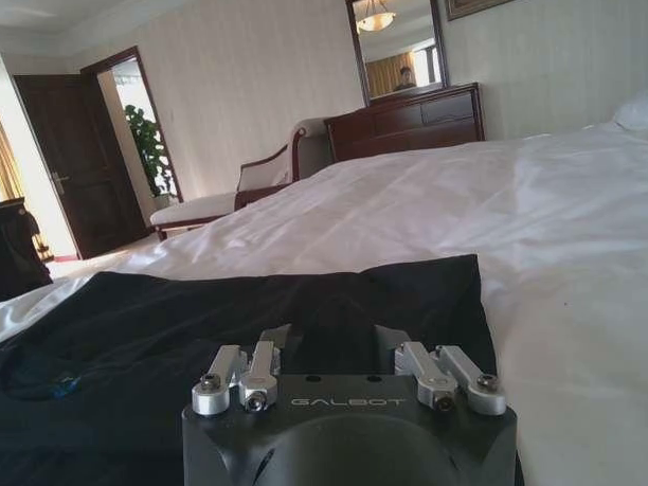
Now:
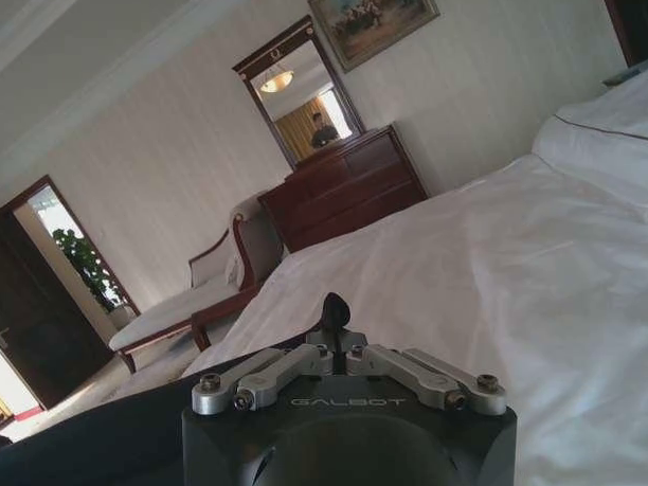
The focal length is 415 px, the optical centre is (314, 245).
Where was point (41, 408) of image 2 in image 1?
[78, 257]
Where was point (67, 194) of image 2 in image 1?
[149, 70]
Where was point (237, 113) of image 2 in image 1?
[330, 34]
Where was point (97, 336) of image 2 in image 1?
[140, 211]
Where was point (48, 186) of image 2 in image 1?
[134, 58]
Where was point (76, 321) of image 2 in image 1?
[125, 193]
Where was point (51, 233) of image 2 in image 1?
[123, 107]
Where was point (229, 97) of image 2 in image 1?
[326, 15]
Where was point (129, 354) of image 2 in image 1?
[165, 232]
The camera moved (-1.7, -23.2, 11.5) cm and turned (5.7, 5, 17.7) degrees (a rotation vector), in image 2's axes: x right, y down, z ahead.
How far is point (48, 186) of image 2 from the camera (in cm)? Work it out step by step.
Same point in image 1: (134, 58)
Lens distortion: small
Without the rotation = (134, 58) rotated by (-5.7, -5, -17.7) degrees = (53, 166)
Shift in y = 166 - 186 = -20 px
Pixels from centre = 166 - 245 = -79 px
Depth = (focal length × move down - pixels from centre × move ahead) / shift = (415 × (-23.2) - (-79) × 11.5) / (-20) = (-9628 - (-908.5)) / (-20) = -8719.5 / (-20) = 436.0 cm
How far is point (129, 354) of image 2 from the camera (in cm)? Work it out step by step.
Same point in image 1: (165, 232)
Lens distortion: small
Without the rotation = (165, 232) rotated by (-5.7, -5, -17.7) degrees = (132, 327)
Shift in y = 327 - 354 = -27 px
Pixels from centre = 327 - 245 = 82 px
Depth = (focal length × move down - pixels from centre × move ahead) / shift = (415 × (-23.2) - 82 × 11.5) / (-27) = (-9628 - 943) / (-27) = -10571 / (-27) = 391.5 cm
